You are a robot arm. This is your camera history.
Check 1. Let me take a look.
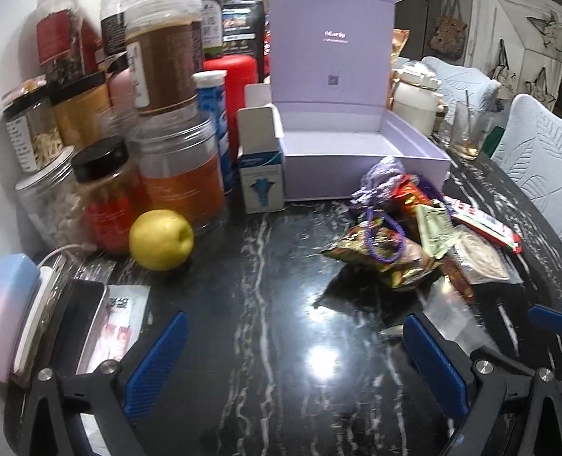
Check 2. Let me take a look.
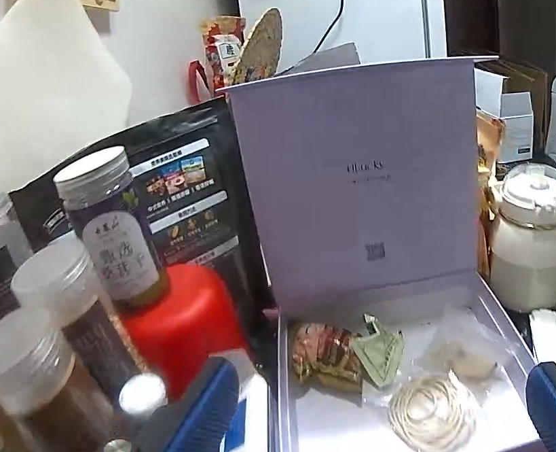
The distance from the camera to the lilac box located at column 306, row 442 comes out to 34.2 cm.
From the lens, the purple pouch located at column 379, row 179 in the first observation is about 25.7 cm away.
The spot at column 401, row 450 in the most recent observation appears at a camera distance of 31.1 cm.
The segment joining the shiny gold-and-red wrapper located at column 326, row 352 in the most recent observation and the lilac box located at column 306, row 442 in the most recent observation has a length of 9.1 cm.
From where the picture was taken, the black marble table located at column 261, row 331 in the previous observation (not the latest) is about 18.2 cm away.
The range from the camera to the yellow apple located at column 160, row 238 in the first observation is 19.4 cm.
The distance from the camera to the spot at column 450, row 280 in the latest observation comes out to 42.2 cm.
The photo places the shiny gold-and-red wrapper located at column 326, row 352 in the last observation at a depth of 38.8 cm.
